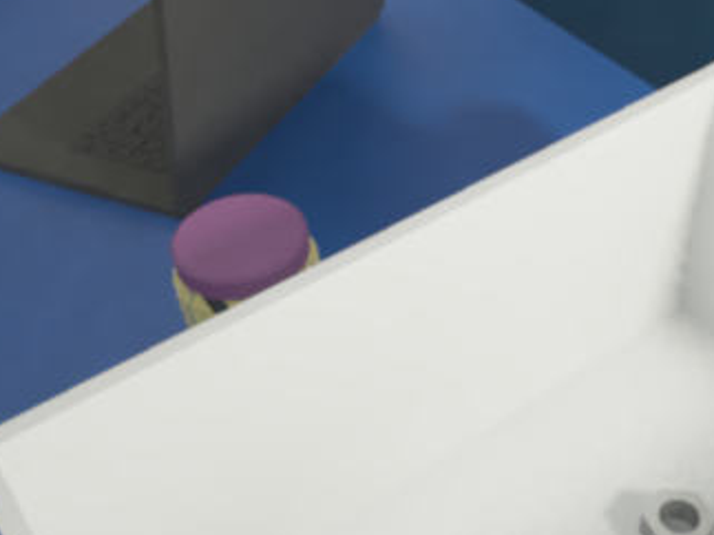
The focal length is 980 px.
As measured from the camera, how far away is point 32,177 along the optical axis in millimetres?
785

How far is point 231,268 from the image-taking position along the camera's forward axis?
1.575ft

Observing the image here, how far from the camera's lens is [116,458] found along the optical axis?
398mm

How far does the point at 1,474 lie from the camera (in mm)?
350

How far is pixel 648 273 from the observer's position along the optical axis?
56.0cm

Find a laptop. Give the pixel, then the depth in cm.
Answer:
(222, 29), 67.0 cm

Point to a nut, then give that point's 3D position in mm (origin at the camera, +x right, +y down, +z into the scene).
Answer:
(684, 511), at (167, 125, 487)

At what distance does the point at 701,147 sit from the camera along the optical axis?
0.520 m

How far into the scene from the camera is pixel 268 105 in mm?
782

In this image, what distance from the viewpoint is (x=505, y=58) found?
85.6 centimetres
